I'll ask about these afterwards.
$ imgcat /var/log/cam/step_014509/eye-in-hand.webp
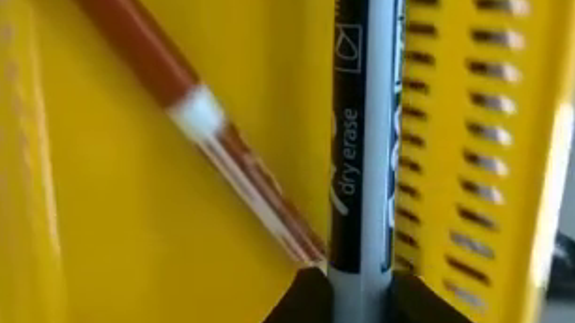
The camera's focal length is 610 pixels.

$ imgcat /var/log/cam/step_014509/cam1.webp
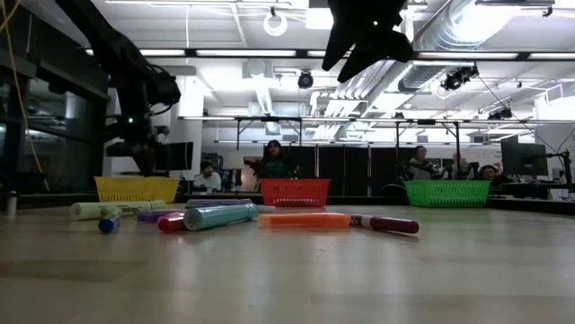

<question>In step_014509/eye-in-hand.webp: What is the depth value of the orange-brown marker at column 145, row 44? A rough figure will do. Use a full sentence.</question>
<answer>The orange-brown marker at column 145, row 44 lies at roughly 0.13 metres from the camera.</answer>
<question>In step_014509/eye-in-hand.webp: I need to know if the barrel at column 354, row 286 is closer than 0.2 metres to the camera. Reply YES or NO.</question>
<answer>YES.</answer>
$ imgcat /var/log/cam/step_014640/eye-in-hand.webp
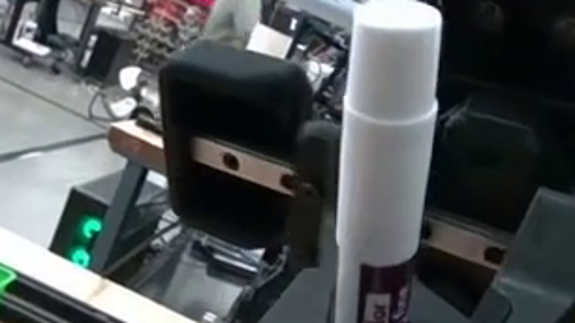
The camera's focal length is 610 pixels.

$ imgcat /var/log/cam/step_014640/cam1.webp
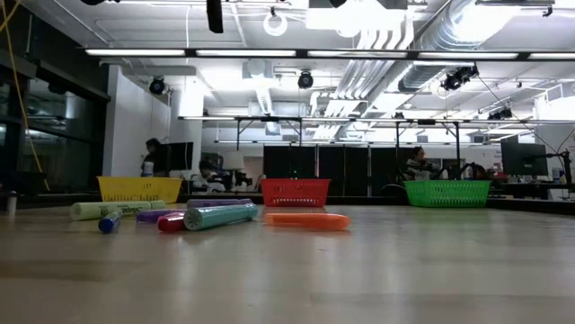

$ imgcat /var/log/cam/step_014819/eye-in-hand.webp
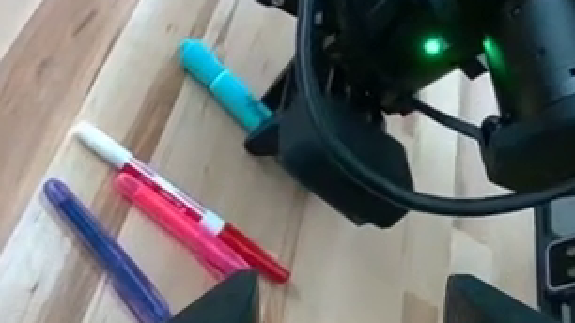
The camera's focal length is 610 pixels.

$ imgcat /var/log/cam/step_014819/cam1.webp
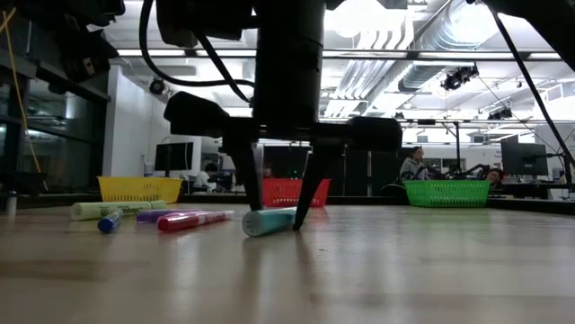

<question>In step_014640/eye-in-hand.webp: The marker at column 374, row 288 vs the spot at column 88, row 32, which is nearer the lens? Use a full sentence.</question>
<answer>Between the marker at column 374, row 288 and the spot at column 88, row 32, the one that comes first in depth is the marker at column 374, row 288.</answer>
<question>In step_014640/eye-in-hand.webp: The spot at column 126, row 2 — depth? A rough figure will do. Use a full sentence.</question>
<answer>The depth of the spot at column 126, row 2 is 5.12 metres.</answer>
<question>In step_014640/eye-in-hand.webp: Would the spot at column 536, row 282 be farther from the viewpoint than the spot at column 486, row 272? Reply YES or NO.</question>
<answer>NO.</answer>
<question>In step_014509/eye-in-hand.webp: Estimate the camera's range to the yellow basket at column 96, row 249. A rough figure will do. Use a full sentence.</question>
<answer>The yellow basket at column 96, row 249 lies at roughly 0.15 metres from the camera.</answer>
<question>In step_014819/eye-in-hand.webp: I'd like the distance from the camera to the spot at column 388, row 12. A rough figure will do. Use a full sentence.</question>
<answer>The camera is separated from the spot at column 388, row 12 by 0.30 metres.</answer>
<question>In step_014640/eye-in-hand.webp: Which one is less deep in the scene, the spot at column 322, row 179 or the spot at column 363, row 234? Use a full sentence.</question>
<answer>Weighing the spot at column 322, row 179 against the spot at column 363, row 234 for camera distance, the nearer is the spot at column 363, row 234.</answer>
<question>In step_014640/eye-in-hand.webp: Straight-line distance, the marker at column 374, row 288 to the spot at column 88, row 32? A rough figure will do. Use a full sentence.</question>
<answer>A string stretched from the marker at column 374, row 288 to the spot at column 88, row 32 would measure 5.60 metres.</answer>
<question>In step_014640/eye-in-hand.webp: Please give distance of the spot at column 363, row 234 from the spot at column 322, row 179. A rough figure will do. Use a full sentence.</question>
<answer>The spot at column 322, row 179 lies at a distance from the spot at column 363, row 234 of about 0.08 metres.</answer>
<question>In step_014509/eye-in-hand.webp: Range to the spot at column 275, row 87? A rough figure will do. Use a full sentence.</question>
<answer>The spot at column 275, row 87 is at a depth of 0.15 metres.</answer>
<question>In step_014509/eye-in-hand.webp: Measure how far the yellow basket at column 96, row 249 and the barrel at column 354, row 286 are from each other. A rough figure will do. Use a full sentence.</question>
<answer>The straight-line distance between the yellow basket at column 96, row 249 and the barrel at column 354, row 286 is 0.08 metres.</answer>
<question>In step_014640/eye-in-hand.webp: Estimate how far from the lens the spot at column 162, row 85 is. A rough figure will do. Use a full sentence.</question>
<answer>The camera's distance to the spot at column 162, row 85 comes out to 0.18 metres.</answer>
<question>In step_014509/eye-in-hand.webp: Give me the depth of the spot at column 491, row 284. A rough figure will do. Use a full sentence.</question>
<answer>In camera coordinates, the spot at column 491, row 284 has a depth of 0.14 metres.</answer>
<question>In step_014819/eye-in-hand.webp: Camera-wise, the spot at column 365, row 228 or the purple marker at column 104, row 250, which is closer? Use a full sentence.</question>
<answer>Of the spot at column 365, row 228 and the purple marker at column 104, row 250, nearest the camera position is the purple marker at column 104, row 250.</answer>
